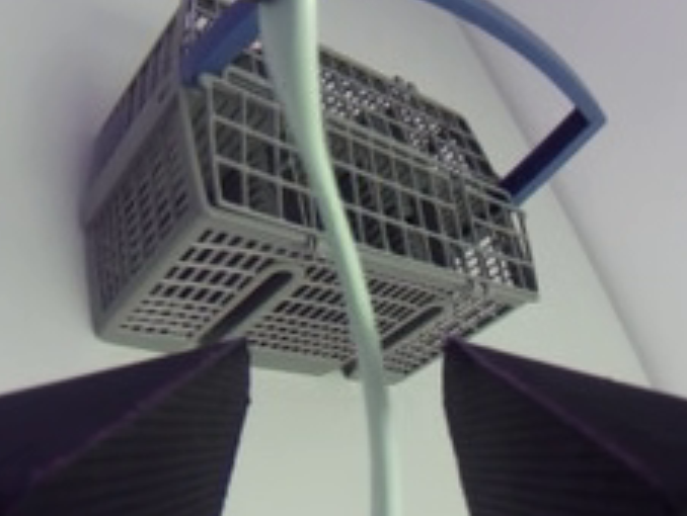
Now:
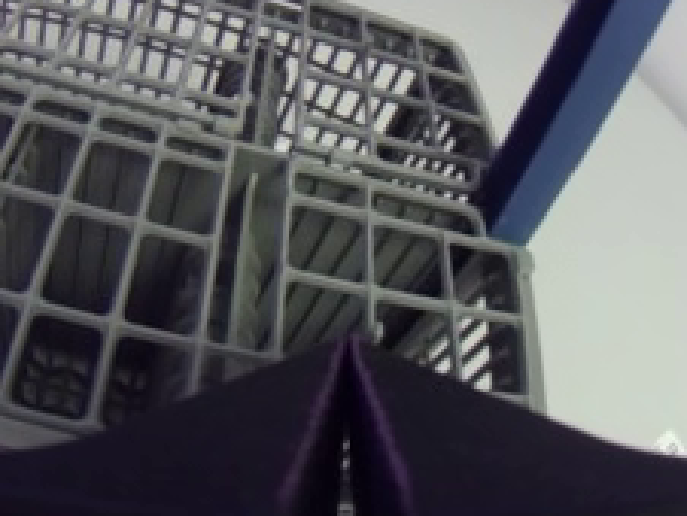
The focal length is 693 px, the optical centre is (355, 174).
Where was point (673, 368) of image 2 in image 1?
hidden
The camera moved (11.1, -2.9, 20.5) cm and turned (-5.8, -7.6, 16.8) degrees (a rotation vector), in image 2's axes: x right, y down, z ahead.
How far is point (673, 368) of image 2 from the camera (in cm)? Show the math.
In image 1: hidden, so can't triangulate
Depth ≈ 32.5 cm
